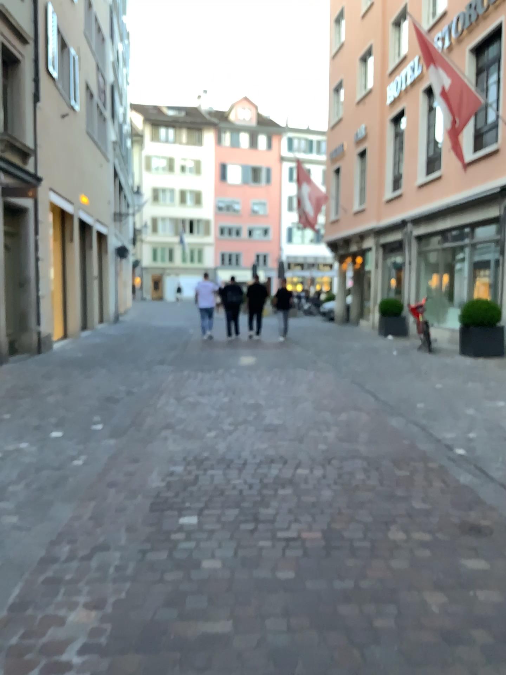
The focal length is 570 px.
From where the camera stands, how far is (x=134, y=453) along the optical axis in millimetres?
4445

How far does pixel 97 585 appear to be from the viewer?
2.47 m

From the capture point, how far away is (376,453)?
14.6 feet

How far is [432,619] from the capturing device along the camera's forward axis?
2191 mm

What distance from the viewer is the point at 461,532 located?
9.77ft

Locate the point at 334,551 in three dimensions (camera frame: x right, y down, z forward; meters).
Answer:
(0.40, 1.08, 2.77)

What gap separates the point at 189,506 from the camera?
335 centimetres

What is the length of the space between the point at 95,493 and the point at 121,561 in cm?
101

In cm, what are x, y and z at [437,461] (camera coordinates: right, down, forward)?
(139, 98, 426)

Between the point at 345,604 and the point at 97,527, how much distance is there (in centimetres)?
146

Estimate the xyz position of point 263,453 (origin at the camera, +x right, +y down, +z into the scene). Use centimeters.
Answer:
(9, 96, 441)

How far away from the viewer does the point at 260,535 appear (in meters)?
2.95

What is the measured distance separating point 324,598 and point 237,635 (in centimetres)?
43

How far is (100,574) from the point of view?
8.42 ft

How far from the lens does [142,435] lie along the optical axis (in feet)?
16.3
